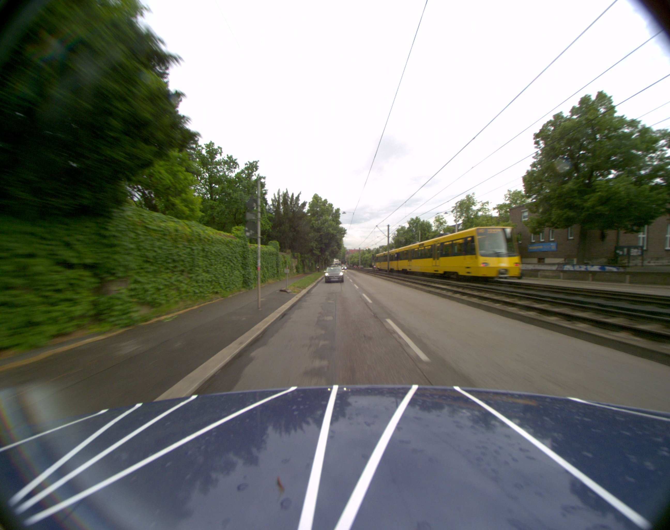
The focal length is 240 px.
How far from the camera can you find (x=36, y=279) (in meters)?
3.97

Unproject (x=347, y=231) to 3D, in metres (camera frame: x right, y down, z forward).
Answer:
(1.88, -6.10, 39.59)

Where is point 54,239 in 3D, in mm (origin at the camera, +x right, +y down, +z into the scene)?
(-4977, -491, 4159)

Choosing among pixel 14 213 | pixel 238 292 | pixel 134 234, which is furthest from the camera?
pixel 238 292

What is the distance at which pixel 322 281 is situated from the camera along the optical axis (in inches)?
942

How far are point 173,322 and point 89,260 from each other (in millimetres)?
2335

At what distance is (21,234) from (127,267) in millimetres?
1775

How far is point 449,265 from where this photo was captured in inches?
692

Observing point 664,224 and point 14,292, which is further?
point 664,224

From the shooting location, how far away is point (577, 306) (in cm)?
756

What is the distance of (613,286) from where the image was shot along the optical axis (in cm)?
1561

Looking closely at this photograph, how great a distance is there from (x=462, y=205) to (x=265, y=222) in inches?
1454

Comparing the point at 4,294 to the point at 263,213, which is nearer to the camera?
the point at 4,294

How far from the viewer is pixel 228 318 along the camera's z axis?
7120mm

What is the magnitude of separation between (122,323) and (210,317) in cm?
219

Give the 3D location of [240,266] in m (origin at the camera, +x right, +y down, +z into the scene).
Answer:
(-5.20, -0.07, 12.80)

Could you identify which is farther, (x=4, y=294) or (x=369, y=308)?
(x=369, y=308)

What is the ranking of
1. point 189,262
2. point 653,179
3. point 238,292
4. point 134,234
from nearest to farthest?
point 134,234 < point 189,262 < point 238,292 < point 653,179

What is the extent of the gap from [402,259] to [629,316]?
80.4ft

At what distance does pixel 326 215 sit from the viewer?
39114 millimetres

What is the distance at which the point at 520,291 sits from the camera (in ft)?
37.6

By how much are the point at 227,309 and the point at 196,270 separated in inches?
73.3

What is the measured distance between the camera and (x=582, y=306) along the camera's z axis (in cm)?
735
